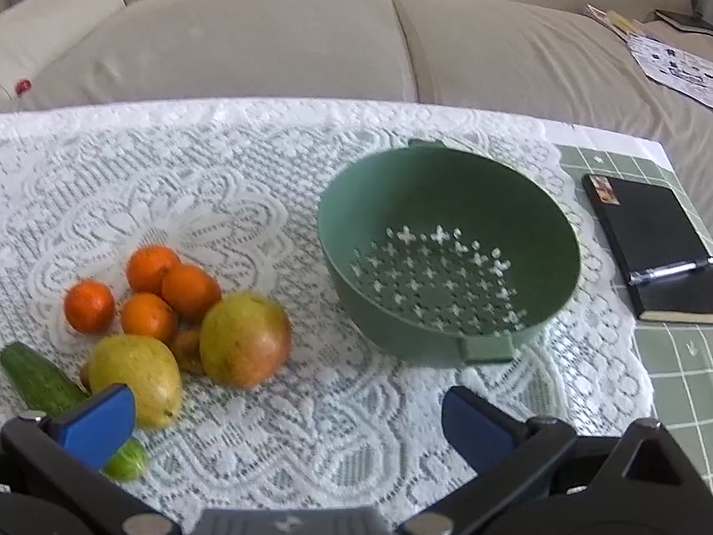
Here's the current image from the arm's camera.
How wide is the mango near (244, 340) from the gripper's point of view, in mm? Just the number.
Answer:
64
Do you think the empty green colander near (450, 254) or the cucumber near (42, 388) is closer to the camera?
Answer:
cucumber
From where this photo was taken, how far away is the mango near (244, 340), in mm? Just the number.
Answer:
307
distance from camera to the pen near (671, 272), in mm? Just the number.
Answer:
366
